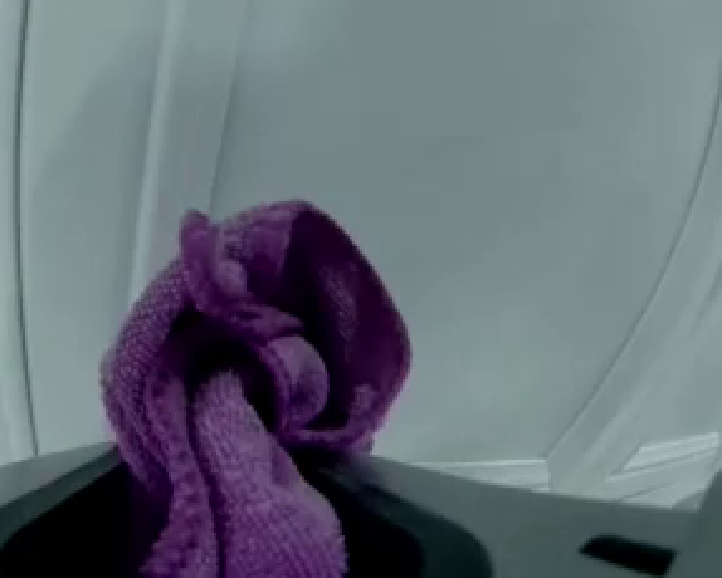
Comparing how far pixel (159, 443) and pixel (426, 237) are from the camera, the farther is pixel (426, 237).
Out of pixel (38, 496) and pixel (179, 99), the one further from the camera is pixel (179, 99).
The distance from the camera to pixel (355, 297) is 10 centimeters.
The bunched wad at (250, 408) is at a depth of 8 centimeters.
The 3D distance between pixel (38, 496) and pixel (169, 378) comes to 4 centimeters.
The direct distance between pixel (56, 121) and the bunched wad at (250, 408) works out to 8 centimeters.
